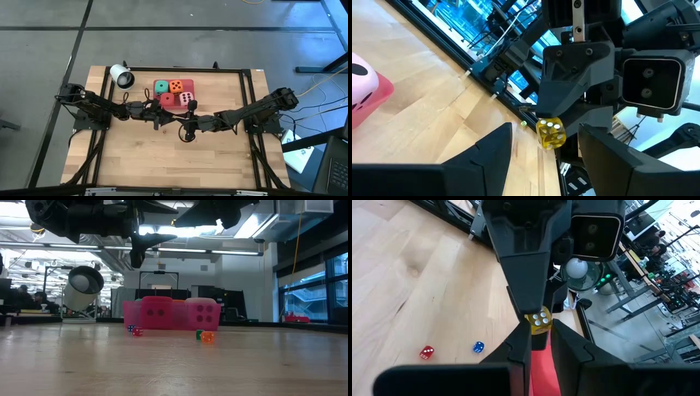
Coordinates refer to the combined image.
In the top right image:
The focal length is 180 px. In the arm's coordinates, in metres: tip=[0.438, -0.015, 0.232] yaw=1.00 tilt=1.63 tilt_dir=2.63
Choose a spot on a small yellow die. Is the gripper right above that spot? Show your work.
Small yellow die: at (549, 133)
Going straight down, the gripper lands at: (543, 130)
Error right in the picture ≈ 0.002 m
Error up in the picture ≈ -0.006 m
Picture right, in the arm's axes = (cos(yaw), sin(yaw)) = (cos(1.00), sin(1.00)) = (0.540, 0.841)
Picture up, in the arm's axes = (-sin(yaw), cos(yaw)) = (-0.841, 0.540)
Move = error right * picture right + error up * picture up = 0.002 * (0.540, 0.841) + (-0.006) * (-0.841, 0.540) = (0.006, -0.002) m
New position = tip + move = (0.438, -0.015) + (0.006, -0.002) = (0.444, -0.017) m
Distance to move = sqrt(0.006^2 + (-0.002)^2) = 0.006 m
Lined up (within 0.02 m)? 0.006 < 0.02, so yes
